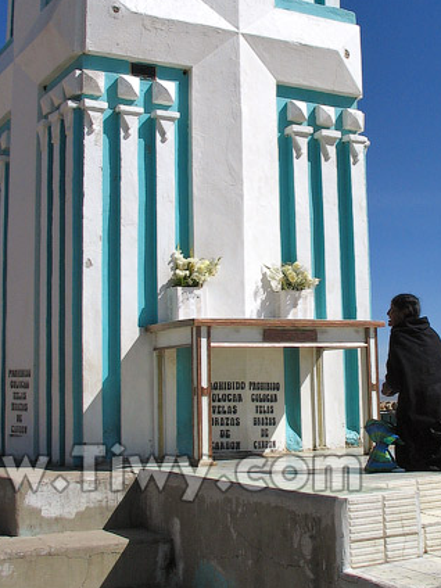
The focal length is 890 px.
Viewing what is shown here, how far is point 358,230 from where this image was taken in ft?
35.6

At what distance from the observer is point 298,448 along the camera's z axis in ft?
33.4

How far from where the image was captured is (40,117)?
10.5 m

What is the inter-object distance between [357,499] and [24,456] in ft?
19.0

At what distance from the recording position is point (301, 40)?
10.6m

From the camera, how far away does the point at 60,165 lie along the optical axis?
9.85 meters

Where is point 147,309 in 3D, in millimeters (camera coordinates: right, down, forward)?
(-771, 165, 9508)

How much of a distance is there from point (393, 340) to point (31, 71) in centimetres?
613

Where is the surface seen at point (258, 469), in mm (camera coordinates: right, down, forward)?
(327, 1482, 7622)

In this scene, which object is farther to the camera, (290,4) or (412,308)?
(290,4)

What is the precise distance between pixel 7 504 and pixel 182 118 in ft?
15.5

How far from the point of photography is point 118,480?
25.1ft

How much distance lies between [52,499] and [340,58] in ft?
21.3

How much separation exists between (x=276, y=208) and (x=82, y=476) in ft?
13.6

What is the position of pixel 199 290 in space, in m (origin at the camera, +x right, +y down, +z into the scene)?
(-0.23, -0.04, 9.50)

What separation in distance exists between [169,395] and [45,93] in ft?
12.9

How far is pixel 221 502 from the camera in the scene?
21.5 feet

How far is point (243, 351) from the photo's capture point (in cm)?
1000

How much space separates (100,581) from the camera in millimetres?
6833

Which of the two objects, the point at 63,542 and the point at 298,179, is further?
the point at 298,179
